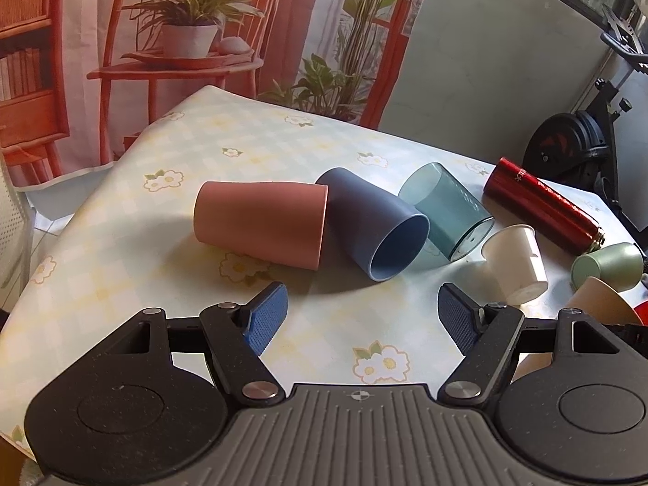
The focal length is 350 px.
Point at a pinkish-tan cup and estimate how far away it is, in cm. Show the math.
Location: (274, 221)
Endpoints: (254, 257), (263, 182)
Apparent size = sqrt((263 - 254)^2 + (257 - 182)^2) = 76 px
Actual size ≈ 6.0 cm
Distance from the camera = focal length * actual size / apparent size = 350 * 6.0 / 76 = 27.6 cm
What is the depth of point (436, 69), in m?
1.394
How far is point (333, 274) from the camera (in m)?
0.304
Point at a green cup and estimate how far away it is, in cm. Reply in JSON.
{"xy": [616, 265], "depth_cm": 34.9}
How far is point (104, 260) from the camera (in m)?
0.230
